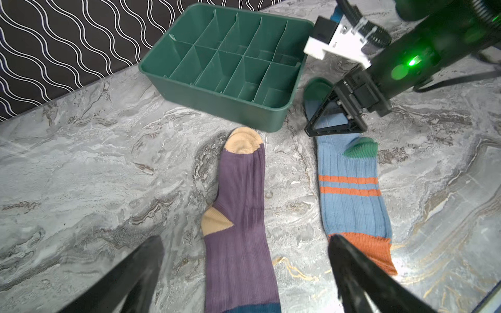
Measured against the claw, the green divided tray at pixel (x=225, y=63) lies left.
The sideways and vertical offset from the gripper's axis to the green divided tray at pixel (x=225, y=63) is 4.2 cm left and 6.9 cm up.
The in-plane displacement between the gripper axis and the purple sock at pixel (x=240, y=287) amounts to 0.6 cm left and 18.0 cm down.
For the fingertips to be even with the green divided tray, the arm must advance 36.0 cm.
